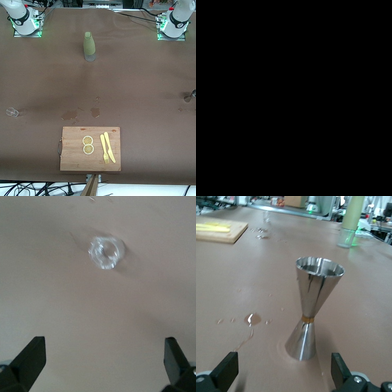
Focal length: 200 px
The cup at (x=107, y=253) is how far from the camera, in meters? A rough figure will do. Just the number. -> 0.38
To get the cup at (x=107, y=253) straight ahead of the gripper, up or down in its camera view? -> up
